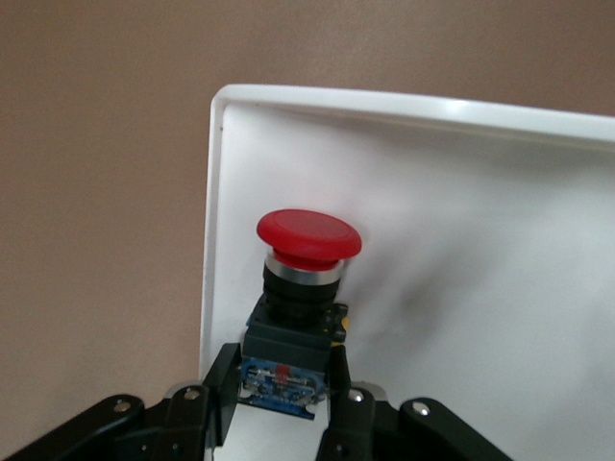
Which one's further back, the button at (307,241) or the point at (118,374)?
The more distant is the point at (118,374).
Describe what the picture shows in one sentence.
A black robotic gripper holds a red push button with a black body and a blue lower part above a white tray on a plain brown surface.
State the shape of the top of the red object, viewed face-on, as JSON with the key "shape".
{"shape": "round"}
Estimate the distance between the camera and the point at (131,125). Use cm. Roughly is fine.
It's roughly 30 centimeters from the lens.
